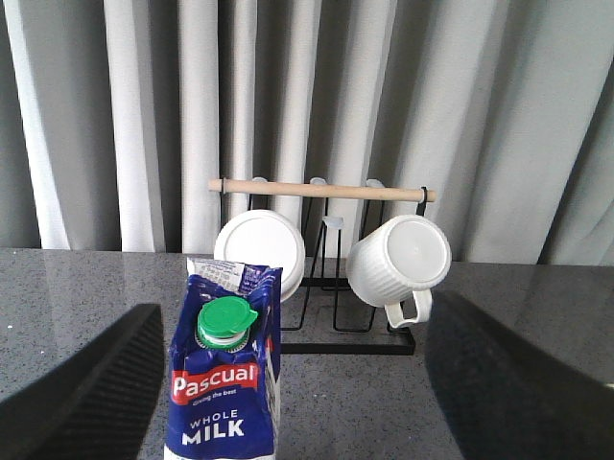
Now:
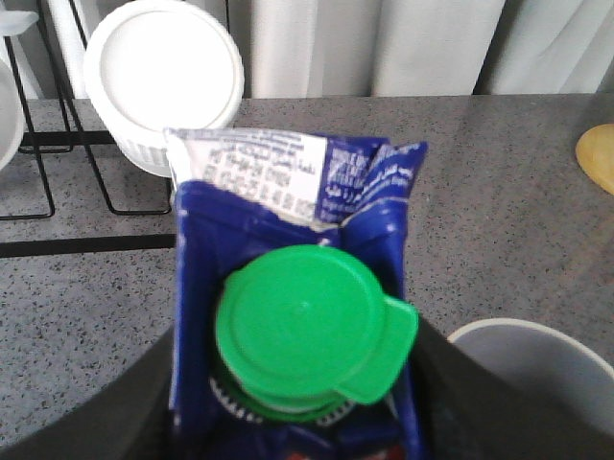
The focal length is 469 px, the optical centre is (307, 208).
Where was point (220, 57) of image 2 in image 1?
[441, 242]
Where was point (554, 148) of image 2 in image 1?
[604, 303]
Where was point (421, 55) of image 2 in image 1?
[502, 236]
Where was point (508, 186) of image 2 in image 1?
[580, 327]
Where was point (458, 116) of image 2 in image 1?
[531, 278]
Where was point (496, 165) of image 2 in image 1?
[568, 312]
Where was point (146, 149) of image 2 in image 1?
[405, 287]
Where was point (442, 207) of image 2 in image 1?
[540, 338]
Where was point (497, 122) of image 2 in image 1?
[560, 283]
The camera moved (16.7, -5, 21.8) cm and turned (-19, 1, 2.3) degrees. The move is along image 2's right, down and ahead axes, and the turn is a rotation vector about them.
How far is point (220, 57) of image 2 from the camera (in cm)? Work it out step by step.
Same point in image 1: (441, 242)
Lens distortion: small
With the camera's turn undone = (441, 242) rotated by (19, -1, -2.3) degrees = (435, 78)
Parallax in x = 435 - 220 = 215 px
Pixels from centre = 435 - 307 = 128 px
Depth = (focal length * move right - pixels from centre * move ahead) / parallax = (469 * 16.7 - 128 * 21.8) / 215 = (7832.3 - 2790.4) / 215 = 5041.9 / 215 = 23.5 cm
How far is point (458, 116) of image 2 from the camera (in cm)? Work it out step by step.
Same point in image 1: (531, 278)
Lens distortion: small
With the camera's turn undone = (531, 278) rotated by (19, -1, -2.3) degrees = (522, 112)
Parallax in x = 522 - 458 = 64 px
Pixels from centre = 522 - 307 = 215 px
Depth = (focal length * move right - pixels from centre * move ahead) / parallax = (469 * 16.7 - 215 * 21.8) / 64 = (7832.3 - 4687) / 64 = 3145.3 / 64 = 49.1 cm
